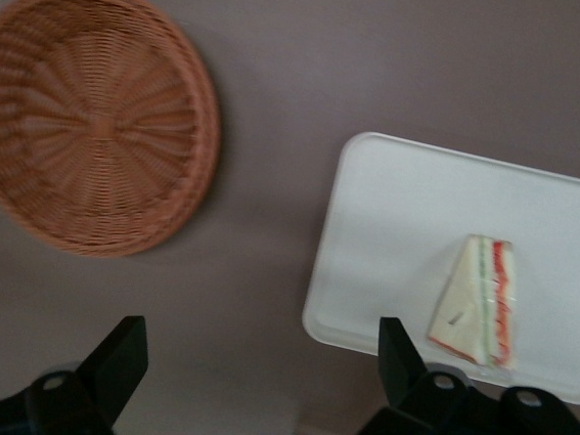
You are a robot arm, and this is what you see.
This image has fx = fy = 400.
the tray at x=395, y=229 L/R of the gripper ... right
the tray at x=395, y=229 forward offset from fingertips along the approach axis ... 0.30 meters
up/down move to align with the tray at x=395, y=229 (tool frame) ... 0.04 meters down
